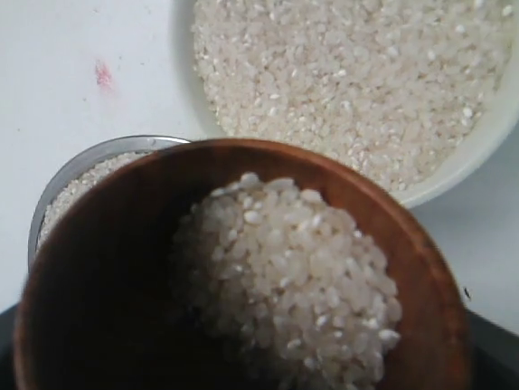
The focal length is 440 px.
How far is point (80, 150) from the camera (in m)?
0.302
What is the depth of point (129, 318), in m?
0.104
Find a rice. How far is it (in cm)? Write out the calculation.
Position in the image: (377, 84)
Endpoints: (205, 94), (493, 94)
Size in the image = 493 − 205 = 288 px
Actual size ≈ 10.6 cm
Depth = focal length × actual size ÷ size in the image = 440 × 10.6 ÷ 288 = 16.2 cm
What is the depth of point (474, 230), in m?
0.205
